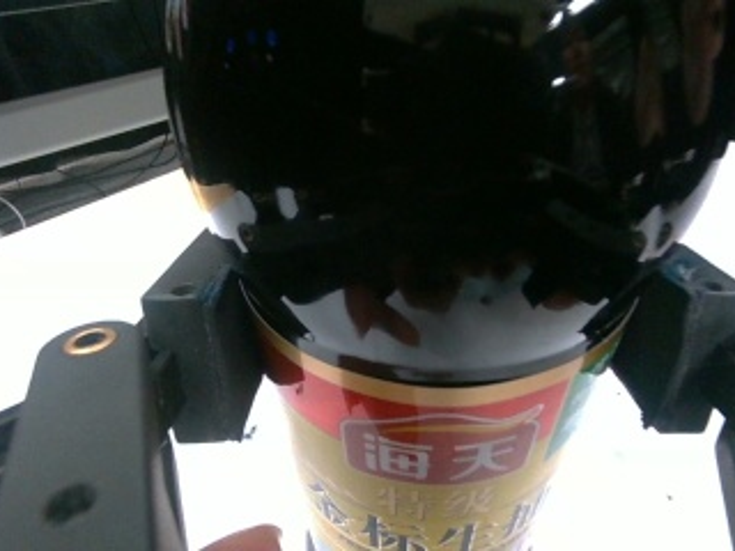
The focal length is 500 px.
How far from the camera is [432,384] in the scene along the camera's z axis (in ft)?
0.22

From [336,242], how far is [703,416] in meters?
0.07

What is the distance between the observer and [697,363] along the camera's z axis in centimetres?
7.3

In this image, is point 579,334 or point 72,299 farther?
point 72,299

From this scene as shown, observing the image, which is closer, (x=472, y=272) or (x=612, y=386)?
(x=472, y=272)

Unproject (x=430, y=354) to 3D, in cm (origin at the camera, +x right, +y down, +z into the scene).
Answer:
(0.8, 1.0, 6.3)

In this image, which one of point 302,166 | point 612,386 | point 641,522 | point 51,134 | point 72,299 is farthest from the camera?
point 51,134

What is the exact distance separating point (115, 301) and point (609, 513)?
250 mm

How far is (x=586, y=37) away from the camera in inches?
1.72

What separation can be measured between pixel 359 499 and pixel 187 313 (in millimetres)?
43

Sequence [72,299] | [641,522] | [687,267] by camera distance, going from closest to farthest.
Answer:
[687,267] → [641,522] → [72,299]

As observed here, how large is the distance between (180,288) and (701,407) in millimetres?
86

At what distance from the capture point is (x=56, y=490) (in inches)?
2.02

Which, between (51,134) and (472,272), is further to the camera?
(51,134)

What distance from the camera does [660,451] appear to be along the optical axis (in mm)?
187

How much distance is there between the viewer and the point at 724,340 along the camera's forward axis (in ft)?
0.24

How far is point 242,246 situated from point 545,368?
43mm

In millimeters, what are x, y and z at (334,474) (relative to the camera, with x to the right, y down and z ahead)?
(-6, 34, 85)

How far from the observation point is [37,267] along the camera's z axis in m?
0.30

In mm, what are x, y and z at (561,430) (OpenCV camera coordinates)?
(32, 25, 79)

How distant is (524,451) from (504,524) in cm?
2.3

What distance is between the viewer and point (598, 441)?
0.19m

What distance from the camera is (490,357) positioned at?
0.204 feet
